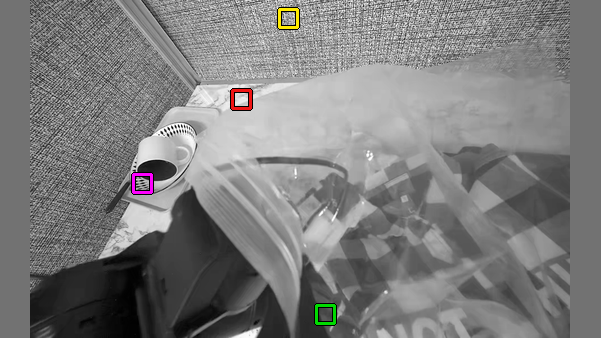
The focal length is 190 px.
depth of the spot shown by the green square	22.0cm
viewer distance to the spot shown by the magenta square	50.2cm
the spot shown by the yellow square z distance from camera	48.2cm
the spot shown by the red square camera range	61.6cm
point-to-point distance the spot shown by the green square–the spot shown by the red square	57.3cm
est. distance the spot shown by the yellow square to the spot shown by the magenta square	55.3cm
